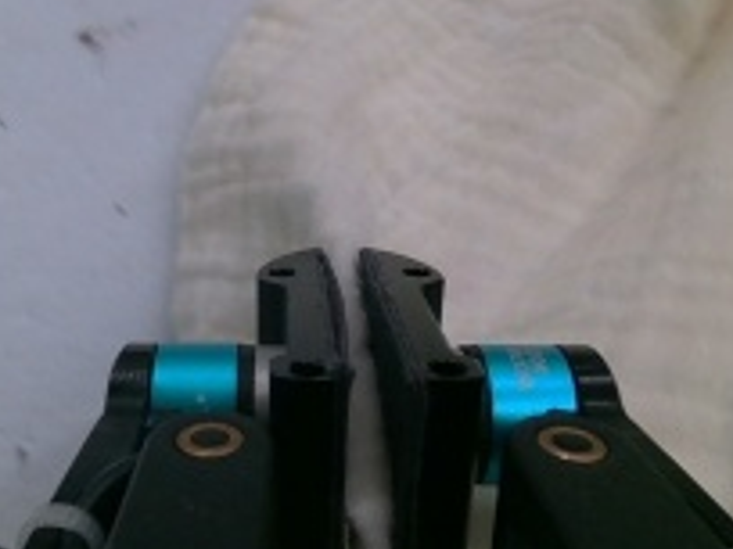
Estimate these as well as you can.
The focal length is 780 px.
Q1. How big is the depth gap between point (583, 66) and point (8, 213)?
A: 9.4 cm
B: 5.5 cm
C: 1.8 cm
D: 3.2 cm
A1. D

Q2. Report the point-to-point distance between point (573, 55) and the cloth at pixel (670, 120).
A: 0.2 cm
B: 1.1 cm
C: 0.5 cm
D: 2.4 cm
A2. D

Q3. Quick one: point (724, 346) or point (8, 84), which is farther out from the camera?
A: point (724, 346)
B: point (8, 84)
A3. B

